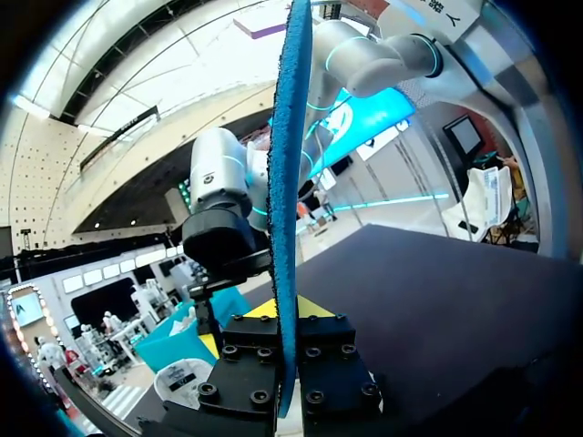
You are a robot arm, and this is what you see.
Find the distance between the spot at (x=359, y=207) and the camera.
5.21 meters
What's the spatial distance between the spot at (x=385, y=147) and the spot at (x=411, y=208)?
1.39 meters
Tell me how far into the scene the spot at (x=159, y=161) sits, measured from the camera.
5.07 meters
Quick one: depth of the spot at (x=199, y=104)?
4.92 meters
The spot at (x=211, y=171): more than 0.4 meters from the lens or not? Yes or no?
no
Can you tell how far the spot at (x=411, y=208) is from the camera?
3.05 meters
The spot at (x=385, y=147): less than 1 meter from camera? Yes or no?
no
What's the depth to the spot at (x=139, y=142)?
4.41 meters
